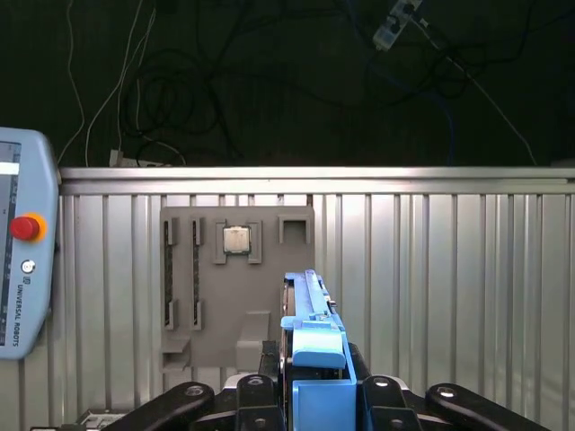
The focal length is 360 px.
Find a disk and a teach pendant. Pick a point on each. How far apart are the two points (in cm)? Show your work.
Disk: pixel (311, 337), depth ~ 13.0 cm
Teach pendant: pixel (19, 269), depth ~ 44.8 cm
Gap across the image ~ 35.2 cm
Depth gap = 44.8 - 13.0 = 31.8 cm
Straight-line distance = sqrt(gap across the image**2 + depth gap**2) = sqrt(35.2**2 + 31.8**2) = 47.4 cm
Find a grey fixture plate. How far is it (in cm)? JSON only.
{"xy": [234, 278], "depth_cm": 47.6}
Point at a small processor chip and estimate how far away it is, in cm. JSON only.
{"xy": [236, 240], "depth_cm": 46.4}
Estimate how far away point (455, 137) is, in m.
1.34
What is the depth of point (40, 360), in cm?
48.5
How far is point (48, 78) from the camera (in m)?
1.32
